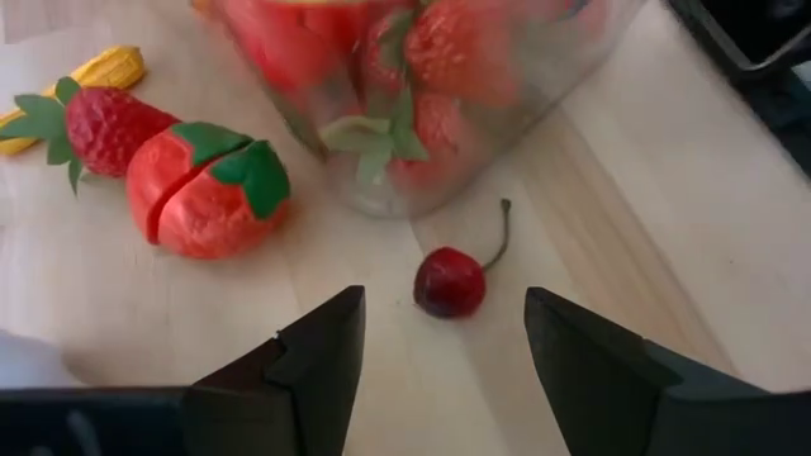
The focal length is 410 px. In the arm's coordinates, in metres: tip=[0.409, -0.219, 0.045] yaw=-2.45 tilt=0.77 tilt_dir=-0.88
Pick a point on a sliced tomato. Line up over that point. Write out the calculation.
Sliced tomato: at (202, 190)
Where the gripper would land: (442, 317)
Error right in the image ≈ -0.066 m
Error up in the image ≈ 0.029 m
Image right, in the arm's axes = (cos(yaw), sin(yaw)) = (cos(-2.45), sin(-2.45)) = (-0.770, -0.638)
Image up, in the arm's axes = (-sin(yaw), cos(yaw)) = (0.638, -0.770)
Move = error right * image right + error up * image up = -0.066 * (-0.770, -0.638) + 0.029 * (0.638, -0.770) = (0.069, 0.020) m
Target = tip + move = (0.409, -0.219) + (0.069, 0.020) = (0.478, -0.199) m
Length of the move = sqrt(0.069^2 + 0.020^2) = 0.072 m
Already lined up (within 0.02 m)? 0.072 >= 0.02, so no
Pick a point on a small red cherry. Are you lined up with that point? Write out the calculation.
Small red cherry: at (449, 281)
Where the gripper would land: (442, 317)
Error right in the image ≈ 0.003 m
Error up in the image ≈ 0.009 m
Image right, in the arm's axes = (cos(yaw), sin(yaw)) = (cos(-2.45), sin(-2.45)) = (-0.770, -0.638)
Image up, in the arm's axes = (-sin(yaw), cos(yaw)) = (0.638, -0.770)
Move = error right * image right + error up * image up = 0.003 * (-0.770, -0.638) + 0.009 * (0.638, -0.770) = (0.003, -0.009) m
Target = tip + move = (0.409, -0.219) + (0.003, -0.009) = (0.412, -0.228) m
Length of the move = sqrt(0.003^2 + (-0.009)^2) = 0.009 m
Lined up (within 0.02 m)? 0.009 < 0.02, so yes
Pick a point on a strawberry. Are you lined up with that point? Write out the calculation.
Strawberry: at (104, 127)
Where the gripper would land: (442, 317)
Error right in the image ≈ -0.111 m
Error up in the image ≈ 0.059 m
Image right, in the arm's axes = (cos(yaw), sin(yaw)) = (cos(-2.45), sin(-2.45)) = (-0.770, -0.638)
Image up, in the arm's axes = (-sin(yaw), cos(yaw)) = (0.638, -0.770)
Move = error right * image right + error up * image up = -0.111 * (-0.770, -0.638) + 0.059 * (0.638, -0.770) = (0.123, 0.025) m
Target = tip + move = (0.409, -0.219) + (0.123, 0.025) = (0.532, -0.194) m
Length of the move = sqrt(0.123^2 + 0.025^2) = 0.126 m
Lined up (within 0.02 m)? 0.126 >= 0.02, so no
